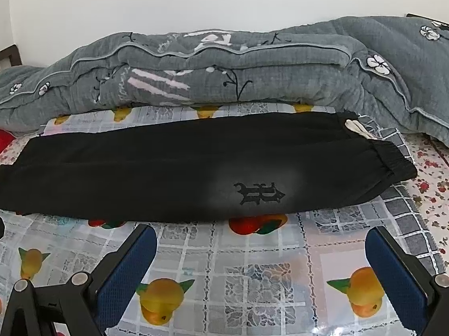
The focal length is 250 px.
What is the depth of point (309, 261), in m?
0.28
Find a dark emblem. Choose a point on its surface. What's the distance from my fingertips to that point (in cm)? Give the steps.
Where the fingertips would meet: pixel (263, 224), depth ≈ 12.9 cm
Dark emblem: pixel (259, 194), depth ≈ 35.4 cm
Forward = object depth - fingertip depth = 35.4 - 12.9 = 22.5 cm
Right of the fingertips ≈ -0.4 cm
Down from the fingertips ≈ 1.9 cm
Total distance = sqrt(forward^2 + right^2 + down^2) = sqrt(22.5^2 + (-0.4)^2 + 1.9^2) = 22.6 cm
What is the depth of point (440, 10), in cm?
71.5
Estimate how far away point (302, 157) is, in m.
0.41
